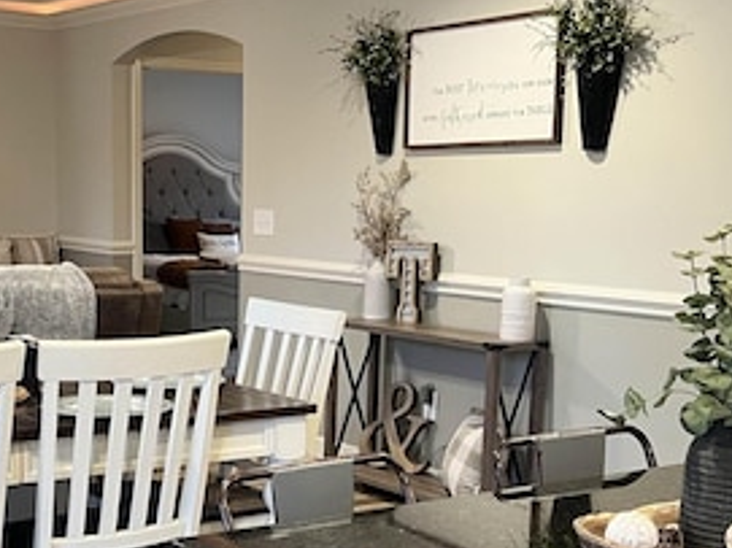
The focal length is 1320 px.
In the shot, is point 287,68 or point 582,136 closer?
point 582,136

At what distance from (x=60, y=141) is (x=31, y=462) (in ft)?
18.9

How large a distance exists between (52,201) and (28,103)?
63cm

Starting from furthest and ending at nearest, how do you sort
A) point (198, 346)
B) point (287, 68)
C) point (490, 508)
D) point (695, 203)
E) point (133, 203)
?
point (133, 203) → point (287, 68) → point (695, 203) → point (198, 346) → point (490, 508)

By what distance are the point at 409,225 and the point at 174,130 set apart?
542 centimetres

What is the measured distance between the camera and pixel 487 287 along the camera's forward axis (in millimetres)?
5428

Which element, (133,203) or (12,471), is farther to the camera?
(133,203)

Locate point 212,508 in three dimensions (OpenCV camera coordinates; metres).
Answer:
(-0.45, 0.69, 3.79)

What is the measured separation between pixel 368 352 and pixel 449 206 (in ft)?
2.49

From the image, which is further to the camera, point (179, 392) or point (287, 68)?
point (287, 68)

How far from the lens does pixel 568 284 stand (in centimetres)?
514

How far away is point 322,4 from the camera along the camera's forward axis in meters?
6.19

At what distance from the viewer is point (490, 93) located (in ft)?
17.7

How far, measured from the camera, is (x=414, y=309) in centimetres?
564

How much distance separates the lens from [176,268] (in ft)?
29.7

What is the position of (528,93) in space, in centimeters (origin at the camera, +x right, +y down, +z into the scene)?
(62, -69, 528)

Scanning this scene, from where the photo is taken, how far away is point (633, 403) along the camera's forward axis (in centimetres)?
170

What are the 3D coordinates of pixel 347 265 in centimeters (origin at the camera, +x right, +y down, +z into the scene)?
(-9, -3, 611)

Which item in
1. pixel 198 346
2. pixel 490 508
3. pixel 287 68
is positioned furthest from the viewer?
pixel 287 68

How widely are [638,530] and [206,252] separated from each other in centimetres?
895

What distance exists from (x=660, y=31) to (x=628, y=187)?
55 centimetres

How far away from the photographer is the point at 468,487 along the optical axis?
5.19 meters

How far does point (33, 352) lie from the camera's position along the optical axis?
10.5 feet
